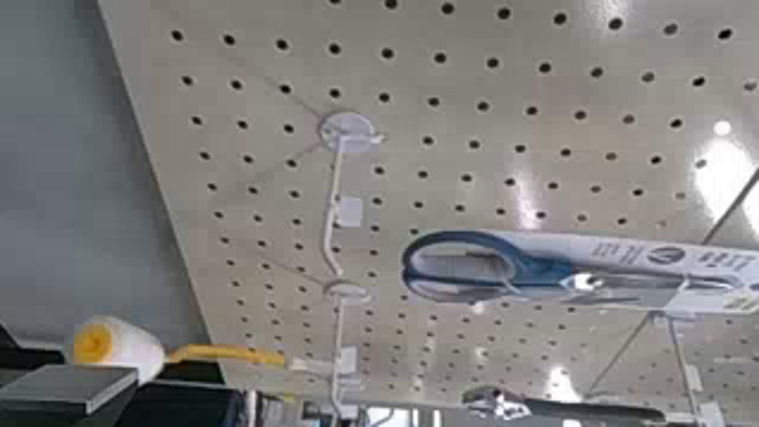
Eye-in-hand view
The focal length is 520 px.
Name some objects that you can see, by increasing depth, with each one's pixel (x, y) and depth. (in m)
1. white metal pegboard hook: [349, 132]; 0.320 m
2. white paint roller: [110, 342]; 0.353 m

